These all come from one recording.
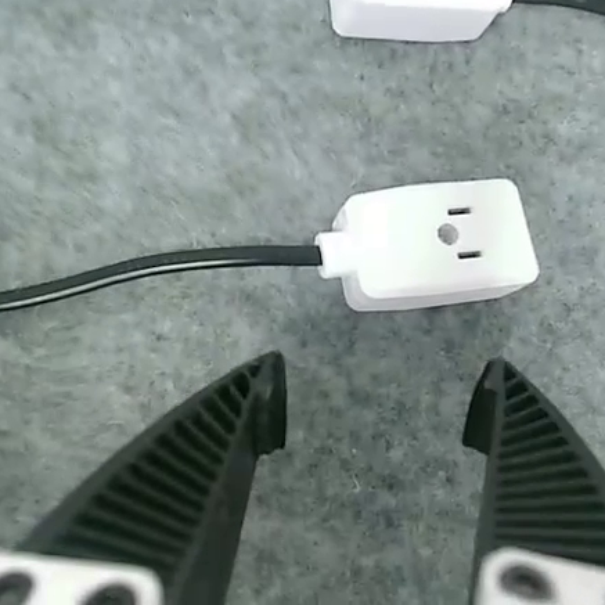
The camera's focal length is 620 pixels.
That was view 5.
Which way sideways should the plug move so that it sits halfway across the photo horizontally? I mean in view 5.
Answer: left
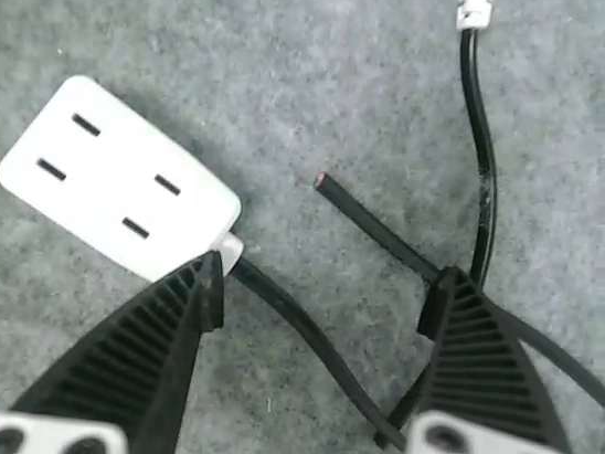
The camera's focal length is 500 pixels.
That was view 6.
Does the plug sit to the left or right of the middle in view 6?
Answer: left
